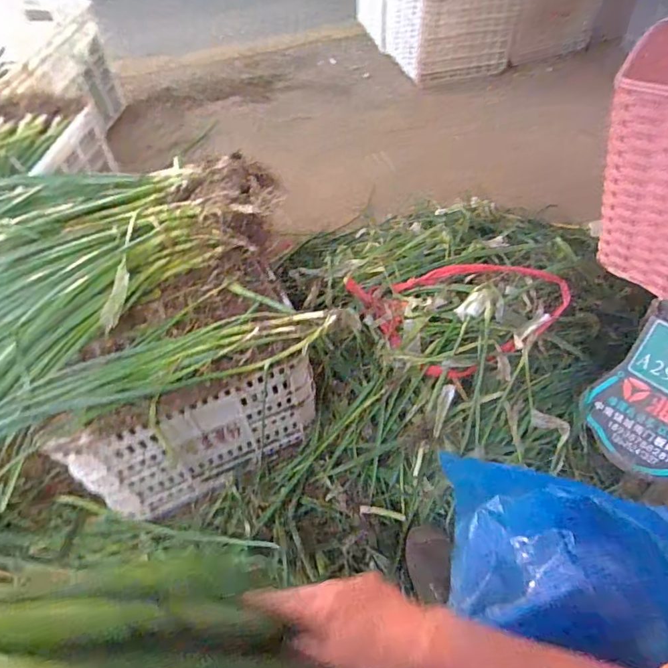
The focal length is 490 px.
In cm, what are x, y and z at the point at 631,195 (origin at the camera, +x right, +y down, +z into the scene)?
(33.3, -15.4, 53.1)

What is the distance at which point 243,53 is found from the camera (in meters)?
1.764

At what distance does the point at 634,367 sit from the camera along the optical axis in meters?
0.747

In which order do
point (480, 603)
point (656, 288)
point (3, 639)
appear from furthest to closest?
point (656, 288)
point (480, 603)
point (3, 639)

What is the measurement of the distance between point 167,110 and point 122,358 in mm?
1258

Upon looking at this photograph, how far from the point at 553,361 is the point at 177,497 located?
0.747 m

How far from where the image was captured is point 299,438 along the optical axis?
0.967 metres

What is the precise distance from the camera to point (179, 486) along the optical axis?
933 millimetres

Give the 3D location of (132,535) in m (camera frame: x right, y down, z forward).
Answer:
(-0.383, 0.391, 0.941)

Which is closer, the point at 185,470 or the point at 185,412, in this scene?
the point at 185,412

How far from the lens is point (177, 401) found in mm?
751

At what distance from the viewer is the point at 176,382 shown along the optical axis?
2.422ft

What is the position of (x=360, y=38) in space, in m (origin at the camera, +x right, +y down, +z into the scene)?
(0.097, -0.996, 1.730)

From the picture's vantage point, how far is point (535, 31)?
142.8 cm

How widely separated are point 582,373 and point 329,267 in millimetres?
559

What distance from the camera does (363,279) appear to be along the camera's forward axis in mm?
968

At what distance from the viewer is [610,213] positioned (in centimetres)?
56.8

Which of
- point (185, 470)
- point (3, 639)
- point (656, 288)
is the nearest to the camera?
point (3, 639)

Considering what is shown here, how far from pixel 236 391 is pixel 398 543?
15.74 inches

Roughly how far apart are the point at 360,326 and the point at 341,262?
8.60 inches

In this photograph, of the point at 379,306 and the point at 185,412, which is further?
the point at 379,306

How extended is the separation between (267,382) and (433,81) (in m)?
1.273
